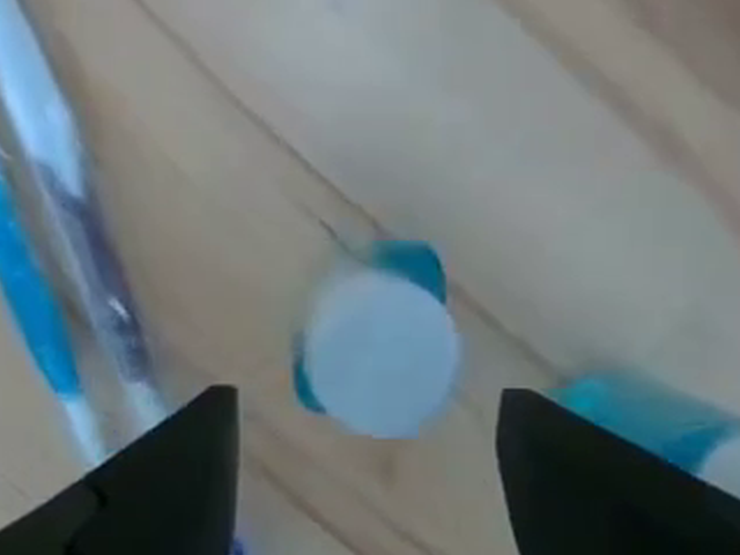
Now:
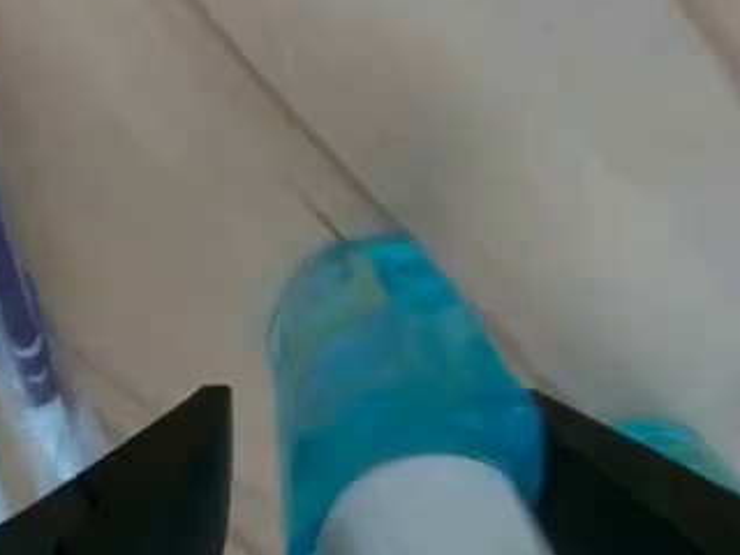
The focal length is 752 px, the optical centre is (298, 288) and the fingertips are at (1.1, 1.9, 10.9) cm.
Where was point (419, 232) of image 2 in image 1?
[399, 232]
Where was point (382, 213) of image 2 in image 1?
[371, 222]
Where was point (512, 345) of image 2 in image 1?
[483, 311]
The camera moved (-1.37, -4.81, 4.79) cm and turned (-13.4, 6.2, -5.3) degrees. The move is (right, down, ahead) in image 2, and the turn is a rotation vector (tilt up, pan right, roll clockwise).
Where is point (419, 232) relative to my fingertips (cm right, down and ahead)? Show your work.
Match in image 1: (399, 232)
Lens distortion: small
With the camera's turn undone = (399, 232) rotated by (13.4, -6.2, 5.3) degrees = (333, 56)
Disparity in y = 56 - 232 = -176 px
Pixels from centre = 56 - 288 = -232 px
Depth = (focal length · move down - pixels from centre · move ahead) / disparity = (752 · (-4.81) - (-232) · 4.79) / (-176) = (-3617.12 - (-1111.28)) / (-176) = -2505.84 / (-176) = 14.2 cm
Right of the camera = (x - centre x) · depth / focal length = (419 - 298) · 14.2 / 752 = 2.3 cm
Down from the camera = (y - centre y) · depth / focal length = (232 - 288) · 14.2 / 752 = -1.1 cm
Offset = (right, down, depth) - fingertips = (2.3, -1.1, 14.2) - (1.1, 1.9, 10.9) = (1.2, -3.0, 3.3) cm
Between the fingers? no
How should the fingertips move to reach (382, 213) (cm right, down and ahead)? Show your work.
Match in image 1: (371, 222)
Lens distortion: small
With the camera's turn undone = (371, 222) rotated by (13.4, -6.2, 5.3) degrees = (305, 42)
Disparity in y = 42 - 213 = -171 px
Pixels from centre = 42 - 288 = -246 px
Depth = (focal length · move down - pixels from centre · move ahead) / disparity = (752 · (-4.81) - (-246) · 4.79) / (-171) = (-3617.12 - (-1178.34)) / (-171) = -2438.78 / (-171) = 14.3 cm
Right of the camera = (x - centre x) · depth / focal length = (382 - 298) · 14.3 / 752 = 1.6 cm
Down from the camera = (y - centre y) · depth / focal length = (213 - 288) · 14.3 / 752 = -1.4 cm
Offset = (right, down, depth) - fingertips = (1.6, -1.4, 14.3) - (1.1, 1.9, 10.9) = (0.5, -3.3, 3.4) cm
Between the fingers? no
